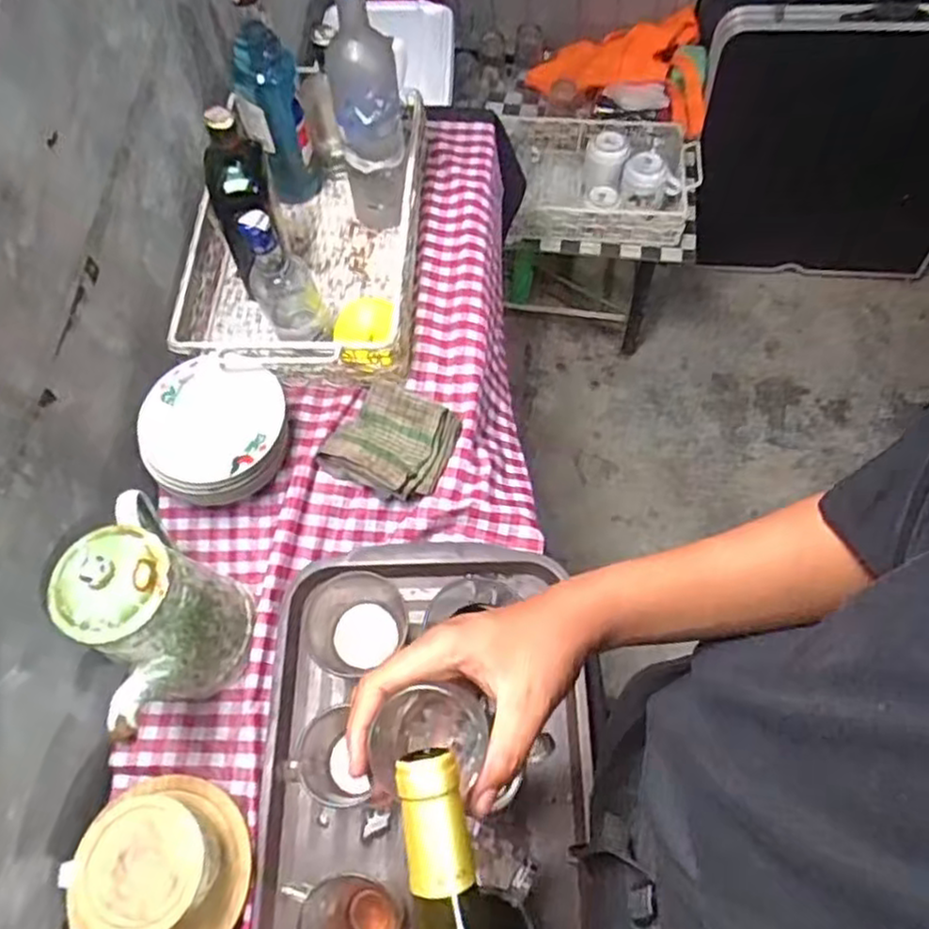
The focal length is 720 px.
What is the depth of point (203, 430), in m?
0.733
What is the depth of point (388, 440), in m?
0.759
